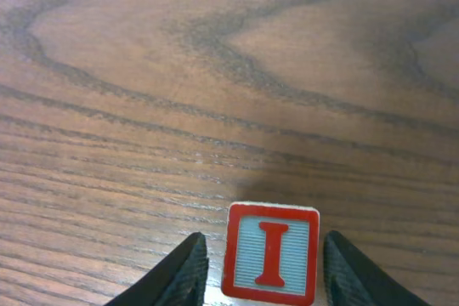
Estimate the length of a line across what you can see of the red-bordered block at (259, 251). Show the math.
Physical size ≈ 2.8 cm
Edges: (226, 249), (316, 257)
Size in the image = √((316 − 226)² + (257 − 249)²) = 90 px
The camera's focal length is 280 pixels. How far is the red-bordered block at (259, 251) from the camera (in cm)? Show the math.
Depth = focal length × physical size ÷ size in the image = 280 × 2.8 ÷ 90 = 8.7 cm
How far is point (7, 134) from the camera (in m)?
0.144
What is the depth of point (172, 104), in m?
0.136
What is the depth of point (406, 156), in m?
0.120
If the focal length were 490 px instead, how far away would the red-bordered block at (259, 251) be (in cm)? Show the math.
Depth = focal length × physical size ÷ size in the image = 490 × 2.8 ÷ 90 = 15.2 cm
